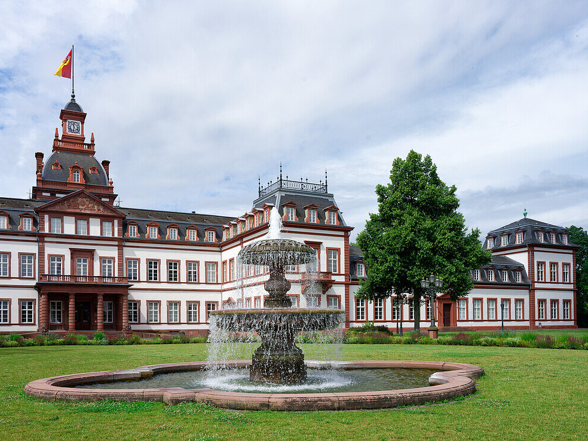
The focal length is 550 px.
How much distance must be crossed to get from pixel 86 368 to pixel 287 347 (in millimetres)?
7860

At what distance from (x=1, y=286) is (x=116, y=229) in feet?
35.1

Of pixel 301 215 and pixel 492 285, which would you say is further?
pixel 492 285

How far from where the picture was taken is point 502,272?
59.3 meters

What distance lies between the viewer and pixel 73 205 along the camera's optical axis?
161 ft

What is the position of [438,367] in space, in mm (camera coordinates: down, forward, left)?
(4394, 16433, -4303)

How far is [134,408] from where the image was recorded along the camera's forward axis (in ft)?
33.2

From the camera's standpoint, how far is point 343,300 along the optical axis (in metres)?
46.5

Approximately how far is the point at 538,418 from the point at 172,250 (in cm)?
4808

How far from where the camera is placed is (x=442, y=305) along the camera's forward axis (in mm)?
54396

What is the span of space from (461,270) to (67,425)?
32.7 metres

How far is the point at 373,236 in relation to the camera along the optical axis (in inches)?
1630

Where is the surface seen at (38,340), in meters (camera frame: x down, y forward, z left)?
(7.68, 34.90, 16.30)

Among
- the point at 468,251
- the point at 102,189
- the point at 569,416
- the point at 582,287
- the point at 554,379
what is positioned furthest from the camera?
the point at 582,287

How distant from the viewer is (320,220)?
46243 millimetres

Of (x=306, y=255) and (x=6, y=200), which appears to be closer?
(x=306, y=255)

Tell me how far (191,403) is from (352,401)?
10.1ft

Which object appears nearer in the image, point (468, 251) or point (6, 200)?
point (468, 251)

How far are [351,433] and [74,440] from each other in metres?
4.09

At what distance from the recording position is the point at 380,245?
40001 millimetres

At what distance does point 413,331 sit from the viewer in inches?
1374

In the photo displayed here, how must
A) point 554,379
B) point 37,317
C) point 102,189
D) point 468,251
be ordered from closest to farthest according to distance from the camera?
point 554,379, point 468,251, point 37,317, point 102,189

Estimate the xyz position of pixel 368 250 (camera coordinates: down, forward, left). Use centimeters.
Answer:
(226, 4121, -557)
